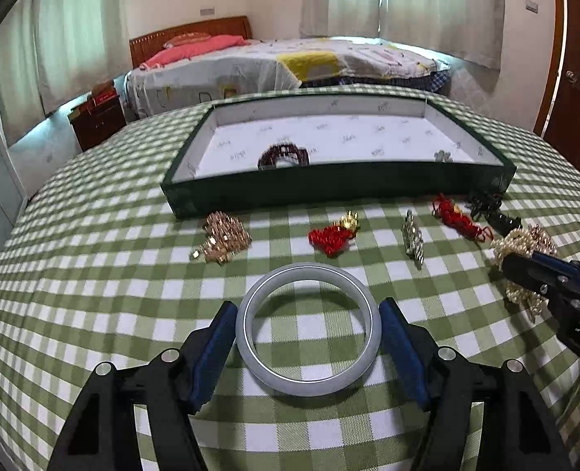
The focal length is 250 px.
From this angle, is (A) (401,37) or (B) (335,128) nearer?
(B) (335,128)

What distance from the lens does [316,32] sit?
1651 millimetres

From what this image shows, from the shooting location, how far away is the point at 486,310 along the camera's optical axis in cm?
11.8

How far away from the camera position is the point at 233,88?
0.688 m

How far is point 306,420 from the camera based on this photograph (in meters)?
0.093

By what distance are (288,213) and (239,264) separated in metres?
0.057

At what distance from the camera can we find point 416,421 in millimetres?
84

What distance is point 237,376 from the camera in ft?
0.364

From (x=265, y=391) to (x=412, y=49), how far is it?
6.542 feet

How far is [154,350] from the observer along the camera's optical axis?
121mm

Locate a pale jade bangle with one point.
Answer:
(309, 329)

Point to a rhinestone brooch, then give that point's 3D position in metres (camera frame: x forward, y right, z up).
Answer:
[414, 239], at (0.158, 0.084, -0.002)

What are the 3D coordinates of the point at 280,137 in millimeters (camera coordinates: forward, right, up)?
(290, -12, 119)

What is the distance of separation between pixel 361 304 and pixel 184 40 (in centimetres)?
247.6

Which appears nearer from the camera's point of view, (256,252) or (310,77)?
(256,252)

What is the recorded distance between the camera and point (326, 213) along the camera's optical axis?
0.190m

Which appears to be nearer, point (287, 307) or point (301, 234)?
point (287, 307)

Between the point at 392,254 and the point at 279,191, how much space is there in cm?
9.3

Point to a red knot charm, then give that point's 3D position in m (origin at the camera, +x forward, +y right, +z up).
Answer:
[332, 237], at (0.162, 0.028, -0.001)

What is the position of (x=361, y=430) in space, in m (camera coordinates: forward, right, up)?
(0.087, 0.031, -0.090)
